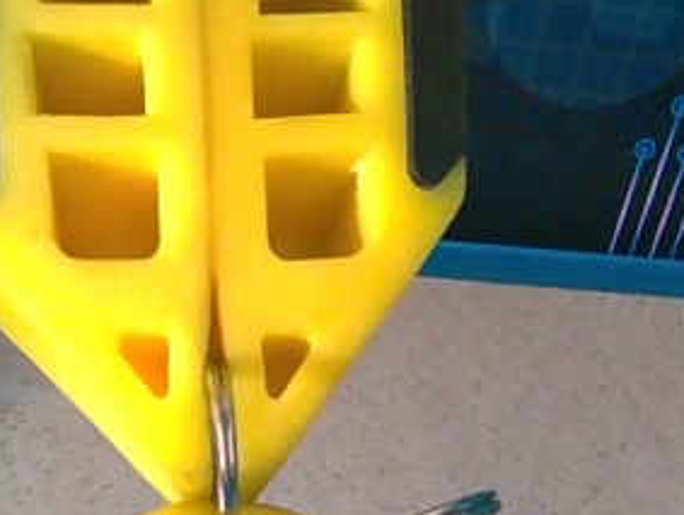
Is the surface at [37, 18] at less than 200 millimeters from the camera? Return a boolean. true
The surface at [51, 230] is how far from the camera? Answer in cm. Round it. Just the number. 8
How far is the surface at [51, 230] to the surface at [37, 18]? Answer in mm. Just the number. 20
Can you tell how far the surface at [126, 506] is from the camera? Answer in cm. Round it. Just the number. 46
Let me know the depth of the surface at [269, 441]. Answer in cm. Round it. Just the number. 9
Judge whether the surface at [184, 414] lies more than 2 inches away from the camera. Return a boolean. true
